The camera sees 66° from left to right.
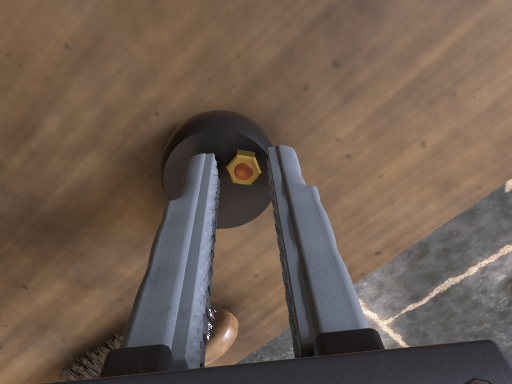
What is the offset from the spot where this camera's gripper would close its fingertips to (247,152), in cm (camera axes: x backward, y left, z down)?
(0.3, -0.2, -0.6)

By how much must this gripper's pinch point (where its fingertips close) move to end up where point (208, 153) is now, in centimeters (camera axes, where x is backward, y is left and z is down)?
(-0.3, 1.5, -0.6)

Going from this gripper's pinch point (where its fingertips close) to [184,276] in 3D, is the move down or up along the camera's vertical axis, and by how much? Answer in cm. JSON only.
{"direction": "down", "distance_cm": 3.1}

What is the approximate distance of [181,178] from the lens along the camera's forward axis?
0.577ft

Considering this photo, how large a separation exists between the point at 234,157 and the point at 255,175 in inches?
0.46

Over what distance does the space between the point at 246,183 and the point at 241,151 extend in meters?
0.014

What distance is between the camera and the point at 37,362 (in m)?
0.259

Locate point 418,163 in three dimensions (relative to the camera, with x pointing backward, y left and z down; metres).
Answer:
(-0.199, -0.082, -0.014)

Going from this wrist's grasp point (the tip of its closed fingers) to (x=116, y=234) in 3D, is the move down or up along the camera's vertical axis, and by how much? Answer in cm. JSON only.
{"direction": "down", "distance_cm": 3.3}

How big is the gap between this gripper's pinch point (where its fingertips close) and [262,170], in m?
0.011

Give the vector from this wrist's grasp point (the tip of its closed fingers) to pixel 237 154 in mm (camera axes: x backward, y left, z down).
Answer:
(7, 2, -5)

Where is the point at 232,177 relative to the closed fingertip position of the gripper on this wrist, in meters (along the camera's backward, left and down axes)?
(0.003, 0.004, 0.004)

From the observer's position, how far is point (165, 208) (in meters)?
0.127

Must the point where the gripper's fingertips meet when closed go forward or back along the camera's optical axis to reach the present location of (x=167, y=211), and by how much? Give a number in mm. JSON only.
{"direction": "back", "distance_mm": 43}

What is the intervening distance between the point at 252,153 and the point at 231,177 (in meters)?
0.013

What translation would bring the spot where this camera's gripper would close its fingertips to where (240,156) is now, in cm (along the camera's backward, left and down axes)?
(0.7, 0.1, -0.4)

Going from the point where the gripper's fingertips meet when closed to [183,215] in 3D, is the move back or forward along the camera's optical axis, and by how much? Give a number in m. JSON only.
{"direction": "back", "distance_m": 0.047}

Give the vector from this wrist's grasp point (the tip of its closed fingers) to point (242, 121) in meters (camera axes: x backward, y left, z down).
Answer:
(-0.005, 0.000, -0.021)

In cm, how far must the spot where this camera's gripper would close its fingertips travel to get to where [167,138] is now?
4.4

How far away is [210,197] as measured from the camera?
137mm
